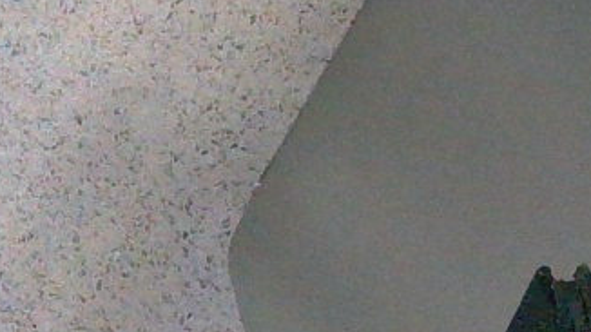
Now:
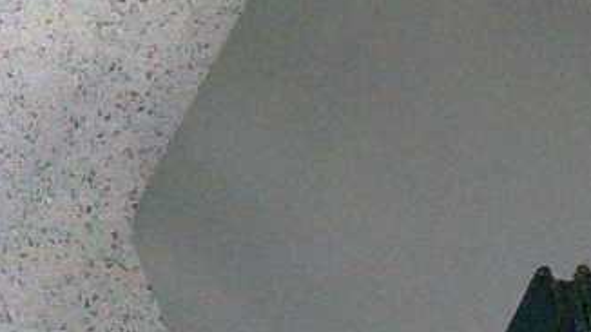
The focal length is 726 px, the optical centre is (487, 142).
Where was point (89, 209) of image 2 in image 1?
[186, 235]
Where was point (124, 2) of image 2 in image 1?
[221, 49]
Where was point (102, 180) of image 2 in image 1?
[198, 209]
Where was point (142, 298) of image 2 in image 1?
[232, 316]
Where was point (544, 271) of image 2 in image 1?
on the gripper
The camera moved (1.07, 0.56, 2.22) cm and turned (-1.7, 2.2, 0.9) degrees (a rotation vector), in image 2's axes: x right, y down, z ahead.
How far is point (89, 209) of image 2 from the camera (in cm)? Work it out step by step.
Match in image 1: (186, 235)
Lens distortion: small
With the camera's turn undone = (186, 235) rotated by (1.7, -2.2, -0.9) degrees = (155, 220)
Shift in x = 155 − 89 = 66 px
Pixels from centre = 155 − 487 = -332 px
Depth = (focal length × move right − pixels from centre × move ahead) ÷ shift = (726 × 1.07 − (-332) × 2.22) ÷ 66 = (776.82 − (-737.04)) ÷ 66 = 1513.86 ÷ 66 = 22.9 cm
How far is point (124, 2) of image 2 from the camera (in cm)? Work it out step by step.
Match in image 1: (221, 49)
Lens distortion: small
With the camera's turn undone = (221, 49) rotated by (1.7, -2.2, -0.9) degrees = (186, 30)
Shift in x = 186 − 124 = 62 px
Pixels from centre = 186 − 487 = -301 px
Depth = (focal length × move right − pixels from centre × move ahead) ÷ shift = (726 × 1.07 − (-301) × 2.22) ÷ 62 = (776.82 − (-668.22)) ÷ 62 = 1445.04 ÷ 62 = 23.3 cm
